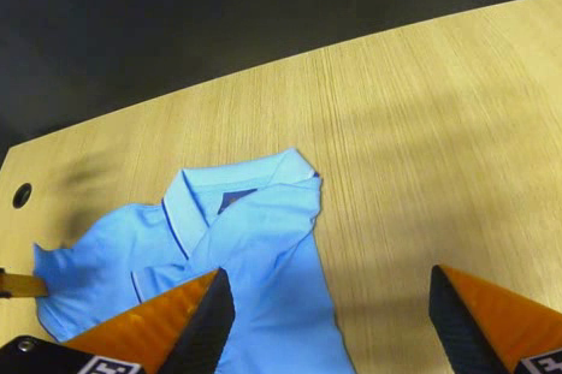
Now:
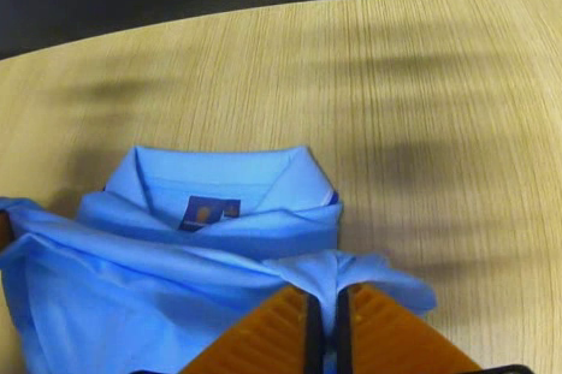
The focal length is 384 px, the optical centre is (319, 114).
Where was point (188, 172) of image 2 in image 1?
[220, 178]
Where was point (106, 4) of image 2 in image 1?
[142, 77]
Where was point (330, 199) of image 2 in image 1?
[313, 174]
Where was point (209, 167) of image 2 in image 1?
[234, 172]
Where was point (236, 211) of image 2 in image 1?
[251, 193]
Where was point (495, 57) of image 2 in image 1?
[419, 70]
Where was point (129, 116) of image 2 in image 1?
[173, 153]
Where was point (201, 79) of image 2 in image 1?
[220, 121]
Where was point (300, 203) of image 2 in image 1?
[292, 179]
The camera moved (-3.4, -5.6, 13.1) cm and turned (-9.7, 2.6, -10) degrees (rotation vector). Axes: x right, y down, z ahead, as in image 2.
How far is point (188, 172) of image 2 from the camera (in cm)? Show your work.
In image 1: (220, 178)
Lens distortion: too large to triangulate
Depth by eye ≈ 26.2 cm
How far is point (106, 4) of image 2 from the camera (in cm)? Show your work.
In image 1: (142, 77)
Lens distortion: too large to triangulate
Depth by eye ≈ 32.2 cm
